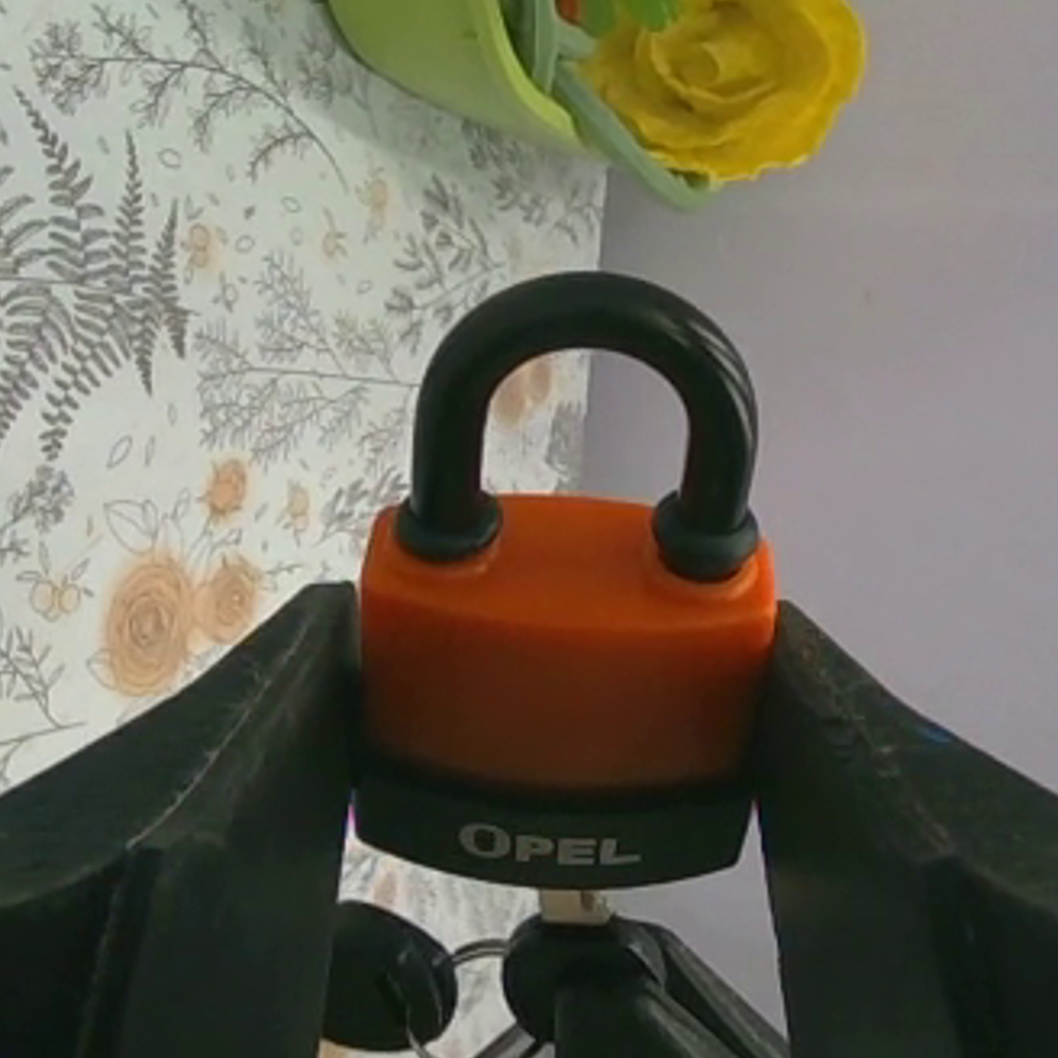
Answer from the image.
The black shackle at (582, 311) has a depth from the camera of 11.1 cm.
The padlock at (569, 649) has a depth from the camera of 12.5 cm.
The true width of the padlock at (569, 649) is 4.2 cm.
